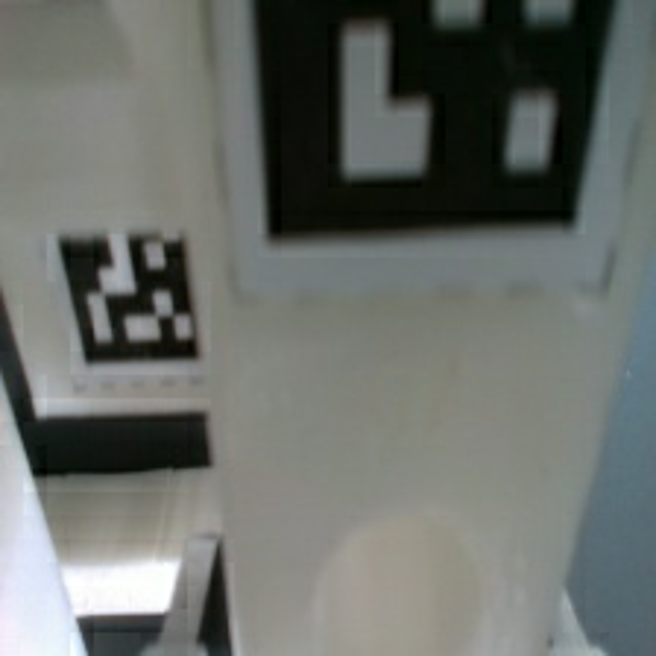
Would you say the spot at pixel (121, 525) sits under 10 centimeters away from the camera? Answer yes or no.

No

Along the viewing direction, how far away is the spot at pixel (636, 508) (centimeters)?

24.3 centimeters

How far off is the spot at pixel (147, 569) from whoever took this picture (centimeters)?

20.5 centimeters

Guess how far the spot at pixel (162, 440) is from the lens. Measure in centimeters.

21.9 centimeters

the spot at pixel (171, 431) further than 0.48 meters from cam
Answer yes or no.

No

